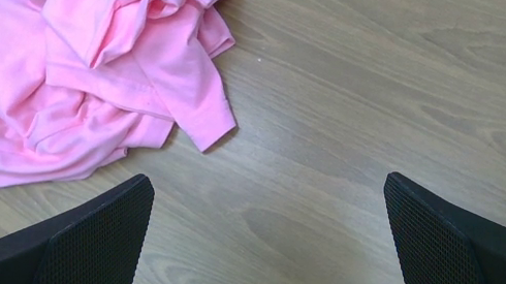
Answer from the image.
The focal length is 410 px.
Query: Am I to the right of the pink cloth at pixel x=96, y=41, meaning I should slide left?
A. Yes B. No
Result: A
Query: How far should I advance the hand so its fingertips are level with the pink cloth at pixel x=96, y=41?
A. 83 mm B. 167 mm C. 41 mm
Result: B
